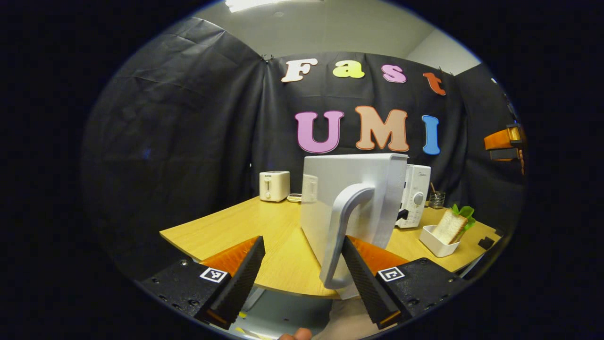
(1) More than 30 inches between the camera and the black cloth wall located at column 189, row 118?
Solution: No
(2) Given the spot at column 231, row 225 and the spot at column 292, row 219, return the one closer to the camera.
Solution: The spot at column 231, row 225
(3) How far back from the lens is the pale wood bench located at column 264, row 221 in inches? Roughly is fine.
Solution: 19 inches
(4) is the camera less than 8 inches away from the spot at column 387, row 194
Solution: Yes
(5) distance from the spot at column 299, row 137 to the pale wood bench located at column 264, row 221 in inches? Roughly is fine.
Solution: 25 inches
